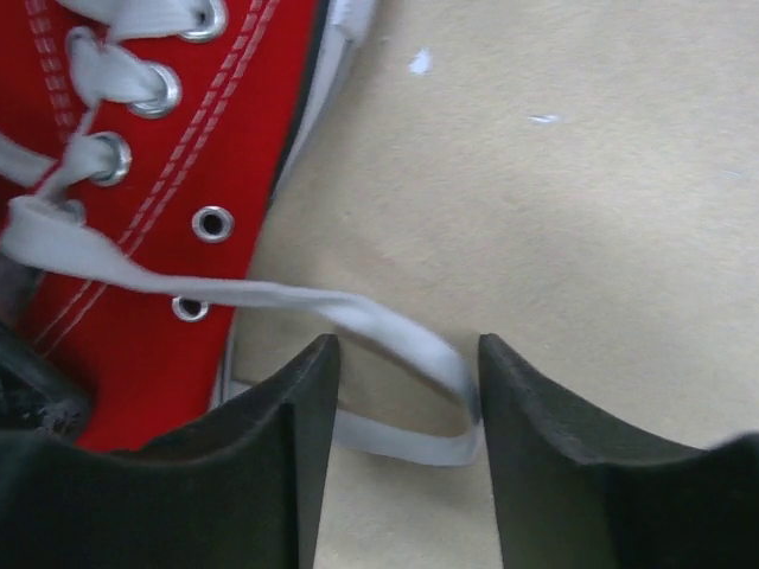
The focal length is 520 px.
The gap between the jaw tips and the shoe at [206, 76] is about 3.3 inches.
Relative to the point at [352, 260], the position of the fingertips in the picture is lower.
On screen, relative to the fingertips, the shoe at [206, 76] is higher.
